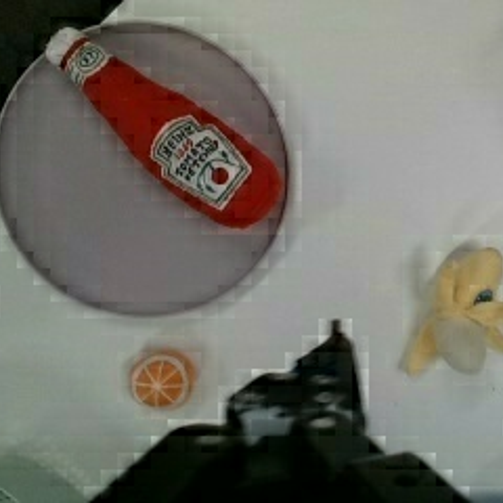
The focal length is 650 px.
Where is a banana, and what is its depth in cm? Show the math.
Position in the image: (462, 309)
Endpoints: (438, 268), (472, 371)
Span in pixels = √((472 − 438)² + (371 − 268)²) = 108 px
Real span ≈ 9.6 cm
Depth = focal length × real span ÷ span in pixels = 650 × 9.6 ÷ 108 = 57.8 cm
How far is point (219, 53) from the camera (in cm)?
56.4
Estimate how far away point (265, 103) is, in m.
0.568
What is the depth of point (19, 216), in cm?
54.5
